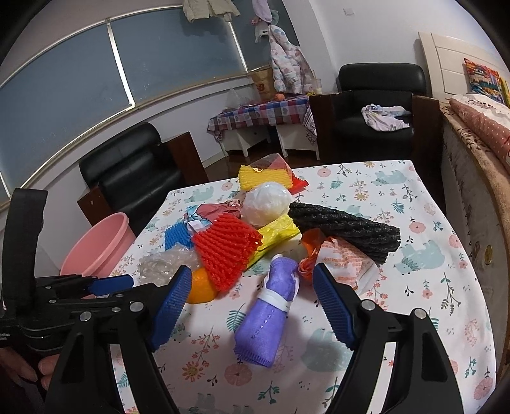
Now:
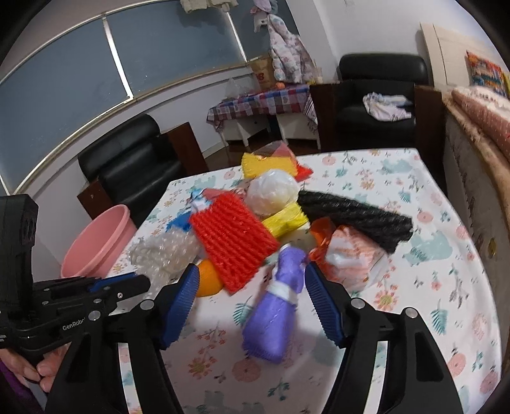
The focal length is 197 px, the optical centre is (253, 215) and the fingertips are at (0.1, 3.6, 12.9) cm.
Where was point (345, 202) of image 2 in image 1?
[334, 213]
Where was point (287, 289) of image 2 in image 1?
[277, 296]
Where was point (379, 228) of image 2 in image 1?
[366, 238]
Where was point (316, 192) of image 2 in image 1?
[307, 204]
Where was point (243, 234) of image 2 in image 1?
[237, 244]
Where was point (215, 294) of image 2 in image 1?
[209, 301]
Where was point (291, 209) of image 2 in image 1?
[283, 220]
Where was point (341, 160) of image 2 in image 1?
[336, 172]
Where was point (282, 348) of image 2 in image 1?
[273, 353]
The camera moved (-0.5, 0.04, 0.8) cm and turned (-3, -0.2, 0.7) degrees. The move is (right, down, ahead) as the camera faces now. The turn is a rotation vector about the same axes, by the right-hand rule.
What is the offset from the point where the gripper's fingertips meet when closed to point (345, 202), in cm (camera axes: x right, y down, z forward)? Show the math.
Match in image 1: (334, 213)
Lens distortion: too large to triangulate
Estimated depth ≈ 12.9 cm
Right of the camera ≈ 6.6 cm
Down from the camera ≈ -1.0 cm
Offset = (right, down, depth) - fingertips = (6.6, -1.0, 12.9) - (0.1, 3.6, 12.9) = (6.5, -4.6, 0.0) cm
Is that point where the fingertips would close? no
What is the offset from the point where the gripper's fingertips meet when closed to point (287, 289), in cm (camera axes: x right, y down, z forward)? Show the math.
Match in image 1: (277, 296)
Lens distortion: small
Without the rotation = (277, 296) rotated by (3, 0.2, -0.7) degrees = (278, 284)
Disparity in x = 278 - 287 = -9 px, too small to triangulate
Estimated depth ≈ 13.4 cm
Right of the camera ≈ 2.4 cm
Down from the camera ≈ 5.3 cm
Offset = (right, down, depth) - fingertips = (2.4, 5.3, 13.4) - (0.1, 3.6, 12.9) = (2.3, 1.7, 0.5) cm
Is that point where the fingertips would close? maybe
